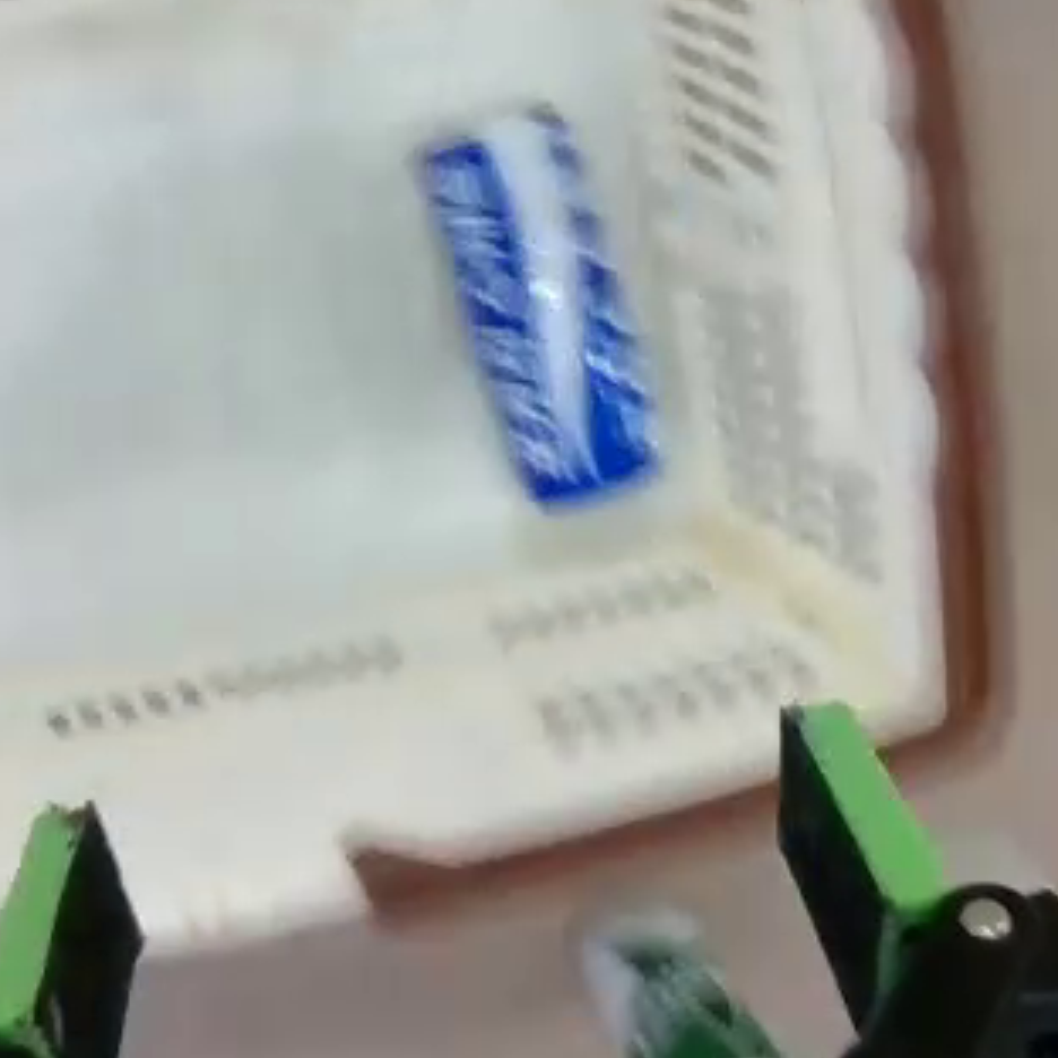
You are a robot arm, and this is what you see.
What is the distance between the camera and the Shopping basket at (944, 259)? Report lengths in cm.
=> 24 cm.
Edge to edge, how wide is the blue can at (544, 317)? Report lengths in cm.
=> Probably around 6 cm.
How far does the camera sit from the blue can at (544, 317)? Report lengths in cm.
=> Looks like 42 cm.
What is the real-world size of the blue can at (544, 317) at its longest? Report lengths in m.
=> around 0.14 m
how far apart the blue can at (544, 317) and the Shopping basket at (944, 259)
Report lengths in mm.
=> 189 mm
